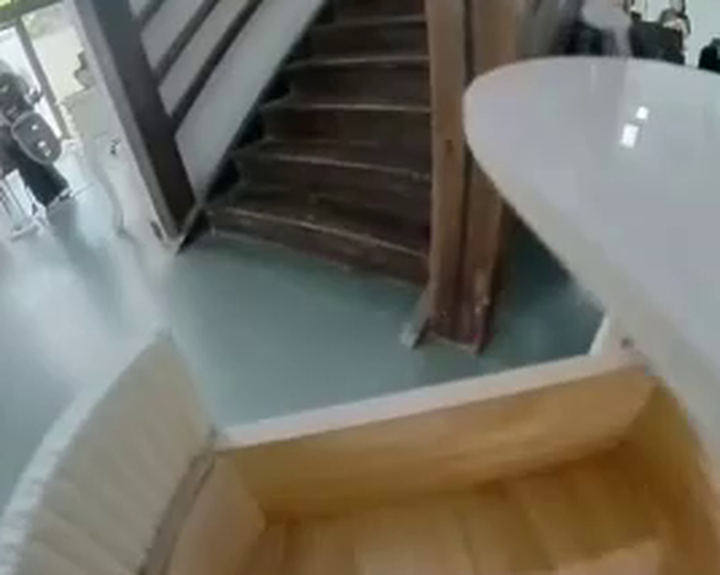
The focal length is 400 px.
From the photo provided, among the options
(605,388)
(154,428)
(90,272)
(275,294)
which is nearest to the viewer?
(154,428)

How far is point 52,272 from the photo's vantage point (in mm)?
1828

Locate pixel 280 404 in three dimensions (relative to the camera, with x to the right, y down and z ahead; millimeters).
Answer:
(-209, 312, 1047)

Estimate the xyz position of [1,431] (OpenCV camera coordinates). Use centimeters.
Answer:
(-122.5, 43.2, 98.1)

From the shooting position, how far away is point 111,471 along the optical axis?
128mm

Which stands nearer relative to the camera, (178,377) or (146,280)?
(178,377)

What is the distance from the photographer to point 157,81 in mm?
1539

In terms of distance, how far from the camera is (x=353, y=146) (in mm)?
1750

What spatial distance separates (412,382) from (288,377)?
0.35 metres

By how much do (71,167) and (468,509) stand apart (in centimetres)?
410.9

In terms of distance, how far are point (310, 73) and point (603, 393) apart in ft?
6.81

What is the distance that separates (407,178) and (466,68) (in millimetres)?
703

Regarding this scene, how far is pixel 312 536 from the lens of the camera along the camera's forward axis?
0.797 feet

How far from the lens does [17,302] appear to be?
164.2 centimetres

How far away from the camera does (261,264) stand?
161.5 centimetres

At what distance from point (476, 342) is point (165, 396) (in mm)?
1042

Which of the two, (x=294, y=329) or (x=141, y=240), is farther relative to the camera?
(x=141, y=240)

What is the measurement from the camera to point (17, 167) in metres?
2.61

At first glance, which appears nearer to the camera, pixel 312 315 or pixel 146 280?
pixel 312 315

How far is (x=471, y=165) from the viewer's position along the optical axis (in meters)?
0.88

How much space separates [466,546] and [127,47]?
1.86m

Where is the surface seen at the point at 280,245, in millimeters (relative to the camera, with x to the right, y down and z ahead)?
(-324, -181, 1710)

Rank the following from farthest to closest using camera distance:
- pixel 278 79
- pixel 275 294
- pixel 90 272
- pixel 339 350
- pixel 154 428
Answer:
pixel 278 79 > pixel 90 272 > pixel 275 294 > pixel 339 350 > pixel 154 428
